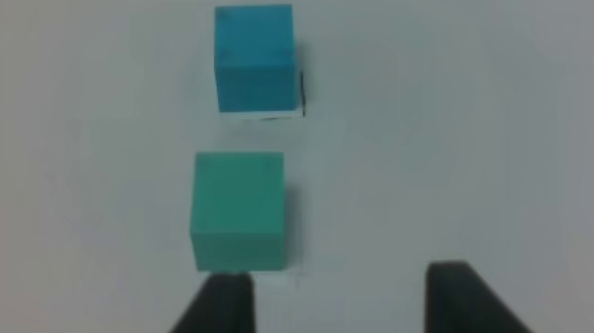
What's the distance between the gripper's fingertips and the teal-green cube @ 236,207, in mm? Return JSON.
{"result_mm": 245}
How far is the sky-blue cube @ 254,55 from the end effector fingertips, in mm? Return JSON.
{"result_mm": 297}
